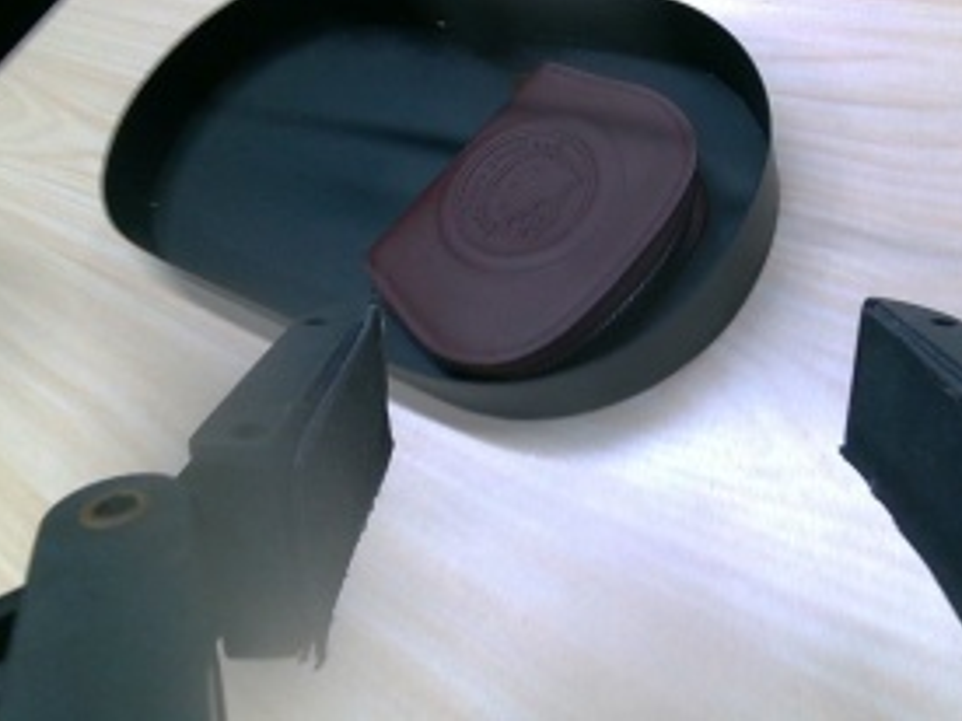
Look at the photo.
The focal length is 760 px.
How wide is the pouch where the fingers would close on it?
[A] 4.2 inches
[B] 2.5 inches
A
